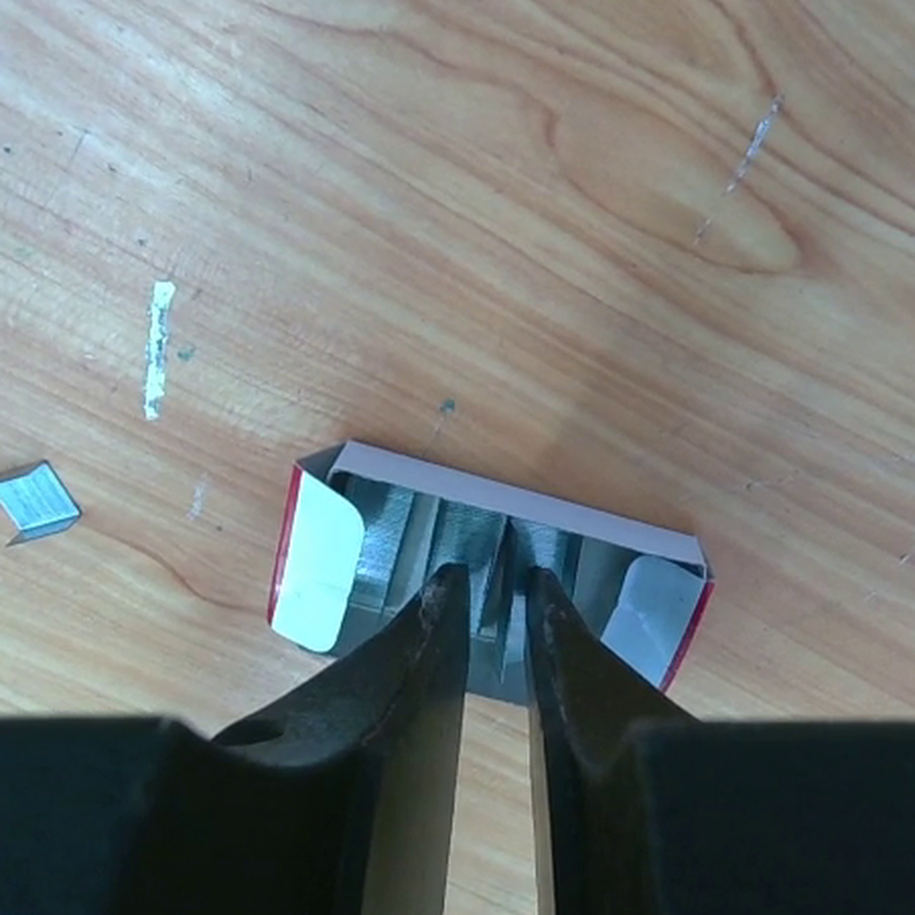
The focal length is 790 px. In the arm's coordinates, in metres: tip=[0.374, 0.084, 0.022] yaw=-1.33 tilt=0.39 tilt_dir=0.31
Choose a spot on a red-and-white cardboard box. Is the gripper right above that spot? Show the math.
Red-and-white cardboard box: at (376, 518)
Where the gripper would land: (496, 580)
Error right in the image ≈ -0.021 m
Error up in the image ≈ 0.014 m
Image right, in the arm's axes = (cos(yaw), sin(yaw)) = (cos(-1.33), sin(-1.33)) = (0.238, -0.971)
Image up, in the arm's axes = (-sin(yaw), cos(yaw)) = (0.971, 0.238)
Move = error right × image right + error up × image up = -0.021 × (0.238, -0.971) + 0.014 × (0.971, 0.238) = (0.009, 0.024) m
New position = tip + move = (0.374, 0.084) + (0.009, 0.024) = (0.383, 0.108) m
Length of the move = √(0.009² + 0.024²) = 0.026 m
Lined up (within 0.02 m)? 0.026 ≥ 0.02, so no
